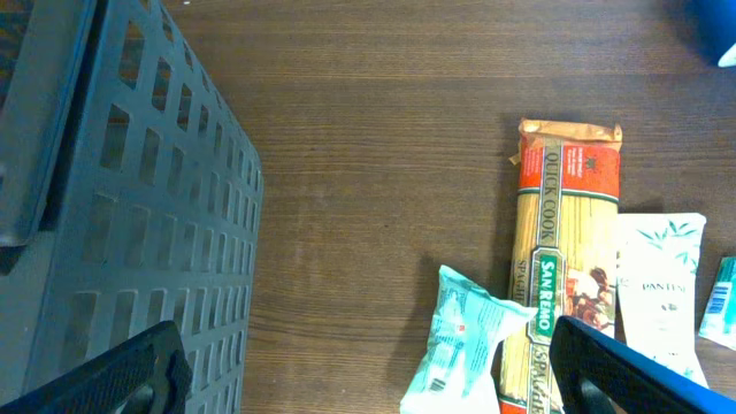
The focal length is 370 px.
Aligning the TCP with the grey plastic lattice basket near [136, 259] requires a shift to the left.
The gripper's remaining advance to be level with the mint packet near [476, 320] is 16.4 centimetres.
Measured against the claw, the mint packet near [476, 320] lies right.
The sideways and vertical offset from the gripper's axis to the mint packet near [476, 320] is 8.8 centimetres right and 14.6 centimetres down.
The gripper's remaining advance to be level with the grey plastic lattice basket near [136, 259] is 6.2 centimetres.
